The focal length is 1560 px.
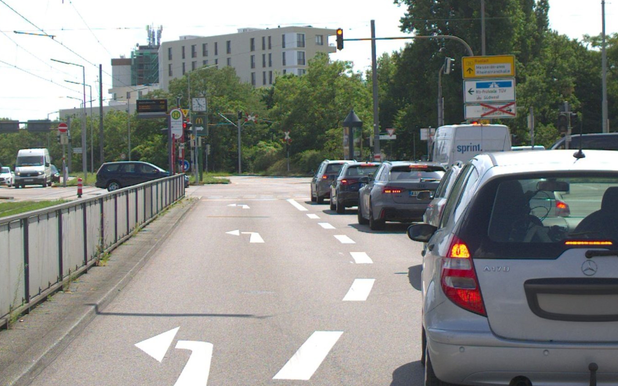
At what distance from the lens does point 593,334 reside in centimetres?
815

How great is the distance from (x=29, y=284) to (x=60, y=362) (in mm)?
1993

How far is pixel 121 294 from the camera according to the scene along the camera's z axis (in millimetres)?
16602

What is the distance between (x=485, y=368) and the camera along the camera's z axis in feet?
26.8

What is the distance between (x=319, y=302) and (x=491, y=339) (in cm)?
850

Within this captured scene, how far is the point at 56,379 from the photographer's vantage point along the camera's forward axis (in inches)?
420

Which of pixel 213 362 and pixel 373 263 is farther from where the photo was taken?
pixel 373 263

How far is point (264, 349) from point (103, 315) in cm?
262

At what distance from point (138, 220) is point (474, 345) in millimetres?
18389

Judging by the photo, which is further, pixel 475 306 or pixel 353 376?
pixel 353 376

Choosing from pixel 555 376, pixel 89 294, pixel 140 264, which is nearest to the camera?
pixel 555 376

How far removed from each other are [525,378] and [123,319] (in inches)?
283

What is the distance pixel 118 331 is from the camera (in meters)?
13.8

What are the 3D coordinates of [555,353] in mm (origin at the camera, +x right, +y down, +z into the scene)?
(1277, 829, 8140)

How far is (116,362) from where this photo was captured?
38.3 ft

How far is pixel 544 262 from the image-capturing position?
8.18 meters

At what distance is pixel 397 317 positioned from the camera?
15.0 meters

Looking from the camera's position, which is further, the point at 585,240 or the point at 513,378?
the point at 585,240

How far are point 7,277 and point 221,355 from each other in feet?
5.96

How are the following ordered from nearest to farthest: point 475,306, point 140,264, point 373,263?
1. point 475,306
2. point 140,264
3. point 373,263

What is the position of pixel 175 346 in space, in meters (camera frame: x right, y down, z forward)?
(-1.09, 1.25, 12.69)

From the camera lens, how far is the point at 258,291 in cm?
1812

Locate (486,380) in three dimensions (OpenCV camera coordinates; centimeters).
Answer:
(93, 97, 816)
